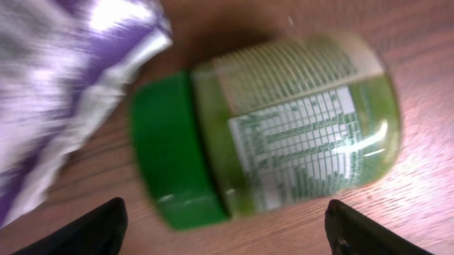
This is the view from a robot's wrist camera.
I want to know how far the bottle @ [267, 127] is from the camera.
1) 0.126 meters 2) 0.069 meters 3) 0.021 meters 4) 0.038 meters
2)

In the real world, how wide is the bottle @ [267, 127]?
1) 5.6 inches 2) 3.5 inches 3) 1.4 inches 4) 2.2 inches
4)

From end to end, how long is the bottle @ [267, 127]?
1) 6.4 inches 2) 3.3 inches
2)

